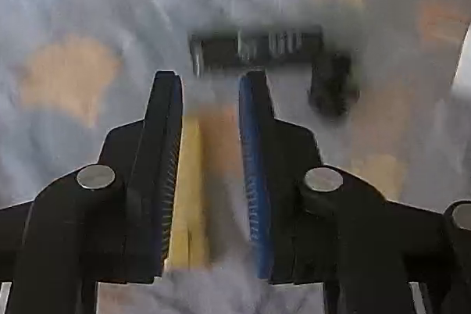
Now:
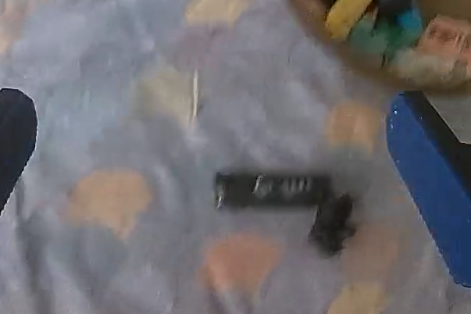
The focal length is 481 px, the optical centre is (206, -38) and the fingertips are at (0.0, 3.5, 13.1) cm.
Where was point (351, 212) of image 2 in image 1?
[351, 72]
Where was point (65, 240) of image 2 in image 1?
[20, 133]
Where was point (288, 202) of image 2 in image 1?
[277, 63]
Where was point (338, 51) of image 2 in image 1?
out of view
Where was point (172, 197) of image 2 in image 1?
[141, 66]
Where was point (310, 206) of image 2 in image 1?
[303, 66]
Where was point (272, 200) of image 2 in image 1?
[259, 62]
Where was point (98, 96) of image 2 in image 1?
out of view
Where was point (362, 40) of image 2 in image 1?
out of view
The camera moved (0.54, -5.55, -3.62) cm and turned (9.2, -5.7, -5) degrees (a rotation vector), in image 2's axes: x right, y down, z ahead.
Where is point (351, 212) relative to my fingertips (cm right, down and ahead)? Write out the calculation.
Match in image 1: (351, 72)
Lens distortion: too large to triangulate
Depth by eye ≈ 29.6 cm
Right of the camera ≈ 10.3 cm
Down from the camera ≈ 17.7 cm
Offset = (right, down, depth) − fingertips = (10.3, 17.7, 29.6) − (0.0, 3.5, 13.1) = (10.3, 14.2, 16.5) cm
Between the fingers? no
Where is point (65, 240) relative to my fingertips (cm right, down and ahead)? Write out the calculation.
Match in image 1: (20, 133)
Lens distortion: too large to triangulate
Depth by eye ≈ 24.5 cm
Right of the camera ≈ -8.5 cm
Down from the camera ≈ 16.7 cm
Offset = (right, down, depth) − fingertips = (-8.5, 16.7, 24.5) − (0.0, 3.5, 13.1) = (-8.5, 13.2, 11.4) cm
Between the fingers? no
